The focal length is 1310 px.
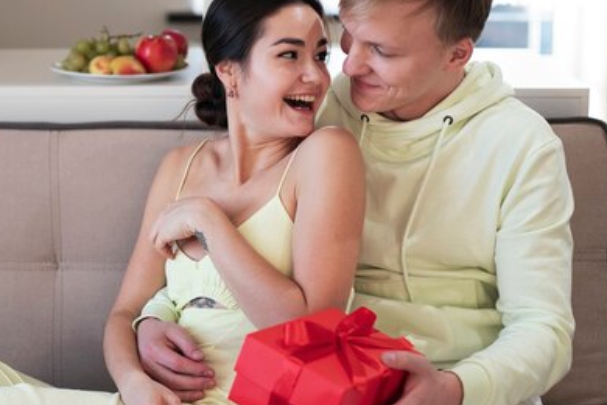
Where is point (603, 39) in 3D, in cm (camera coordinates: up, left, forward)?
(66, -121, 536)

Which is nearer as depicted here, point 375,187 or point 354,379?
point 354,379

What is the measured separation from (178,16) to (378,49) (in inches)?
152

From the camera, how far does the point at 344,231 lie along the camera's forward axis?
1.83m

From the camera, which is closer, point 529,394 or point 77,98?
point 529,394

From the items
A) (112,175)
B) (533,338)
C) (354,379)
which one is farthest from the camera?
(112,175)

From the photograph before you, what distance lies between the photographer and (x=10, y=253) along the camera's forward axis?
224cm

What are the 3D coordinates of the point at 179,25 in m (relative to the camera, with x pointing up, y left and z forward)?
(0.76, 0.53, 5.64)

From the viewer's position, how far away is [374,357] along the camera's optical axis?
5.10 feet

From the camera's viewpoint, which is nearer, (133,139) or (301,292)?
(301,292)

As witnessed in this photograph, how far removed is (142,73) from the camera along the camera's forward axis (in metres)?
2.52

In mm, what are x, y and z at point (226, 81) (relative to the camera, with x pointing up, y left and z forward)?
(183, 117, 1986)

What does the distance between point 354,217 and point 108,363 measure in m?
0.44

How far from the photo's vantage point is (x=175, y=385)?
188 centimetres

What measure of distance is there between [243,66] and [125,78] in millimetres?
596

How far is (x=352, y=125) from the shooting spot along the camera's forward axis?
6.78 feet

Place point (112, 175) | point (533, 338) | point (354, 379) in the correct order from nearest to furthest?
point (354, 379)
point (533, 338)
point (112, 175)

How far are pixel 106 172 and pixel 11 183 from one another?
164 millimetres

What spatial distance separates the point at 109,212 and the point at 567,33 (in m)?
3.67

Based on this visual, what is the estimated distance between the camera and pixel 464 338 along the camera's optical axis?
76.0 inches

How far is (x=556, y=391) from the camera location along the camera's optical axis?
2.18 meters

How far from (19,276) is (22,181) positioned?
0.53 ft

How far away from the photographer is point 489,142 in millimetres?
1927
